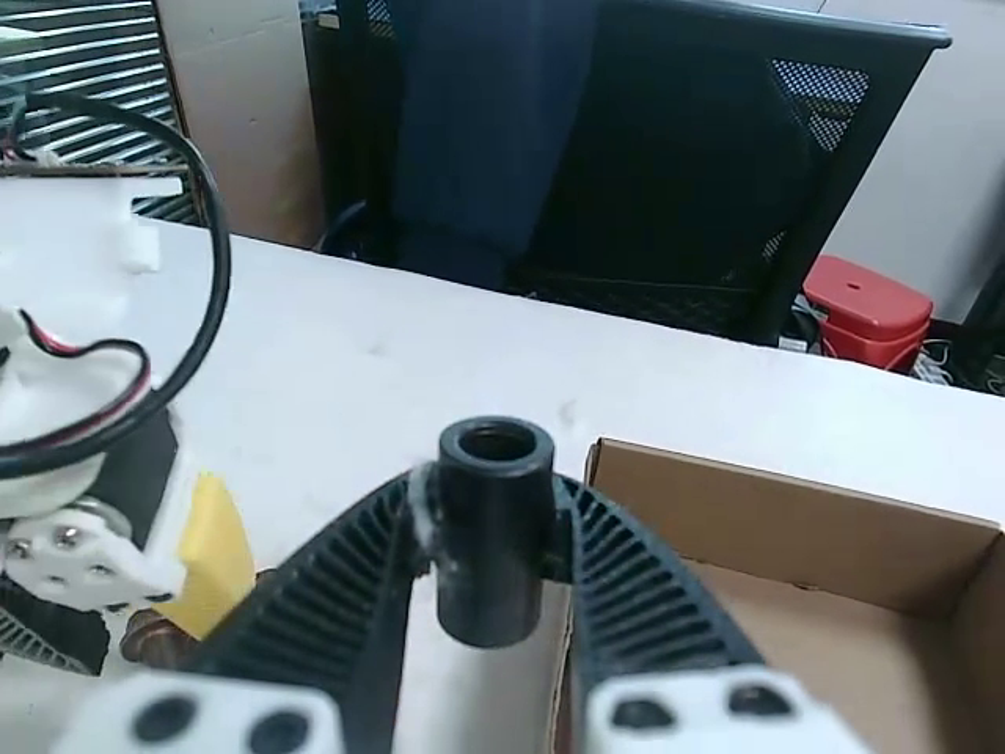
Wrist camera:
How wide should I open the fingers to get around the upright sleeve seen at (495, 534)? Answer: approximately 2 cm
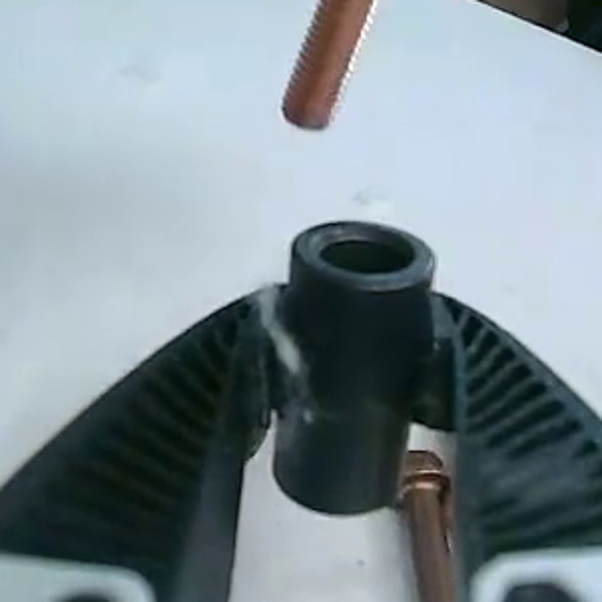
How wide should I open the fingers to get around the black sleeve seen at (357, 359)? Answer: approximately 2 cm
